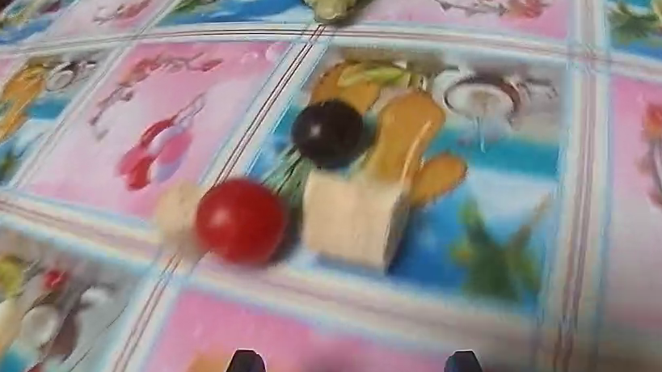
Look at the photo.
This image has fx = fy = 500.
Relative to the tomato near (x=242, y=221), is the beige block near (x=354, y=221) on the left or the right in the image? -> Right
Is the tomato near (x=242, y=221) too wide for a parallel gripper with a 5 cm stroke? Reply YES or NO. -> NO
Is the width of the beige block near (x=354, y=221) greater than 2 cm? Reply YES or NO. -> YES
